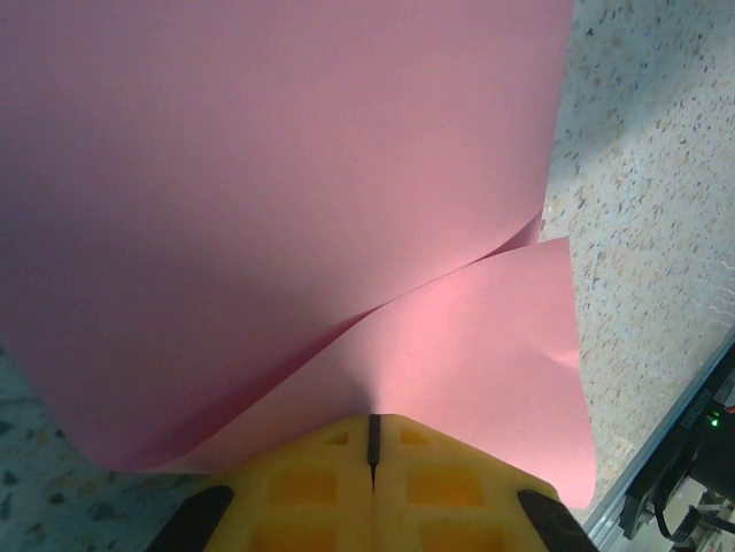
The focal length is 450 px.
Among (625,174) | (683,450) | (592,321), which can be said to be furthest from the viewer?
(683,450)

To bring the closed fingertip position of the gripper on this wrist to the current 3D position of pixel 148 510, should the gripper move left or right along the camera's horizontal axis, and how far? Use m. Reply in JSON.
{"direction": "left", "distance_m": 0.034}

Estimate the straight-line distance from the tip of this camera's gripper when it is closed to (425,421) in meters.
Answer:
0.013

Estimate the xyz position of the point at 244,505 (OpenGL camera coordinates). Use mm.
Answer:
(-16, -31, -59)

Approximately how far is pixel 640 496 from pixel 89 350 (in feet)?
1.241

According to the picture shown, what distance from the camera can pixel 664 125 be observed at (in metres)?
0.138

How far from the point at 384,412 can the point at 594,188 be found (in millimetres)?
85

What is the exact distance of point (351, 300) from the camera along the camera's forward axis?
77mm

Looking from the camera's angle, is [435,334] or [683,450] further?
[683,450]

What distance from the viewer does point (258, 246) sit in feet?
0.206

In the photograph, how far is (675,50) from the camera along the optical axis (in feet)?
0.409

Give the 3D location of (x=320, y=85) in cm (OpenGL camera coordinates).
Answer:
(-0.6, 2.6, -6.1)

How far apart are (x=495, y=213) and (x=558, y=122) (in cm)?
2.7

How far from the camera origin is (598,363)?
17.7 centimetres

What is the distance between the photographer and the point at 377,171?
0.234 feet

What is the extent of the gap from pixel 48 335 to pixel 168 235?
1.7 cm

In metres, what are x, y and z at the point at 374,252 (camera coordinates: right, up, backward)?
(0.001, 0.004, -0.077)

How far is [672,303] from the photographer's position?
0.218 meters

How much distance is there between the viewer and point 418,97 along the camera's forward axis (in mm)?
72

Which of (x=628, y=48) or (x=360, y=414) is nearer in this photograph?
(x=360, y=414)

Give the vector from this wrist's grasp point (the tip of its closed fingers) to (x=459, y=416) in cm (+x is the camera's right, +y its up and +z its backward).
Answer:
(2.0, 0.1, -1.1)

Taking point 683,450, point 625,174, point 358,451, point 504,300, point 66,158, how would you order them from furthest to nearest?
point 683,450 → point 625,174 → point 504,300 → point 358,451 → point 66,158

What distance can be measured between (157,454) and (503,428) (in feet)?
0.273

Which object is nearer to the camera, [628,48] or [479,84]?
[479,84]

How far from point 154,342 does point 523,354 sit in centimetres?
8.5

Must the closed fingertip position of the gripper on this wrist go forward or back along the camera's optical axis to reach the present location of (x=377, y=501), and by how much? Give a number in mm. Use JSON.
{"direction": "back", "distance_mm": 33}

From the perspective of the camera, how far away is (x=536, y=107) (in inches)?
3.66
